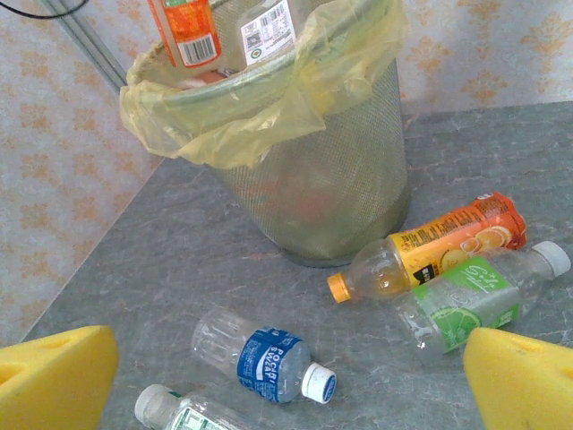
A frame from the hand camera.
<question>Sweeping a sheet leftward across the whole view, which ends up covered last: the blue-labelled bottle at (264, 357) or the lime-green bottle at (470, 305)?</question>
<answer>the blue-labelled bottle</answer>
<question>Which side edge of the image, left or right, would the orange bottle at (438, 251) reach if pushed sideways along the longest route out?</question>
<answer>left</answer>
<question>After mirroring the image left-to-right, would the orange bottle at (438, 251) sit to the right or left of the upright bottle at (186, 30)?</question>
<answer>left</answer>
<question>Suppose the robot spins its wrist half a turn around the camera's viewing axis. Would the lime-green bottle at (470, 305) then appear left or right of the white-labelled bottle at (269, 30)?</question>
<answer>left</answer>
